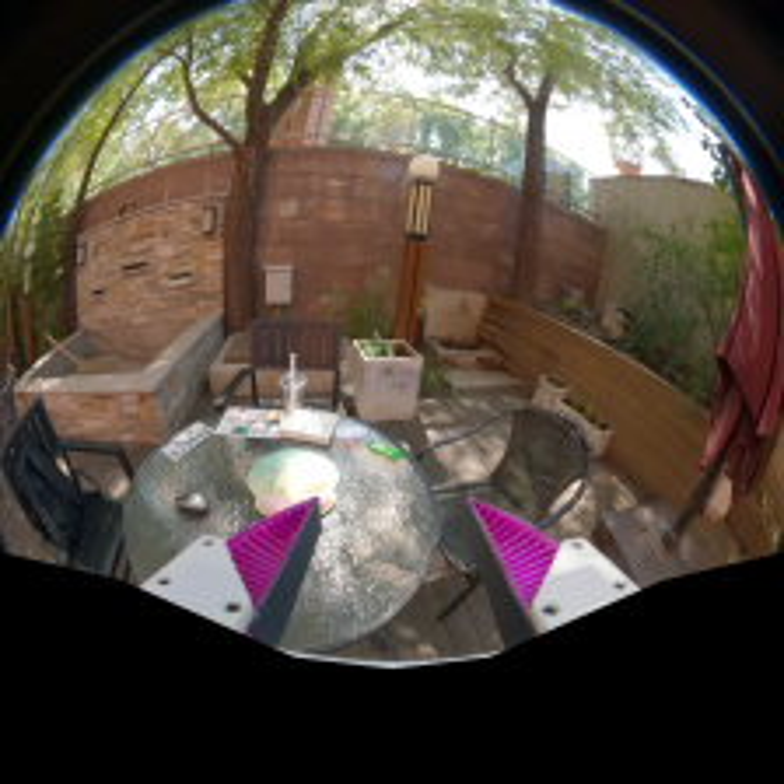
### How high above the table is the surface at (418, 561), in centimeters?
Its height is 0.0 cm.

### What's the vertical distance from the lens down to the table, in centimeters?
It's 53.7 cm up.

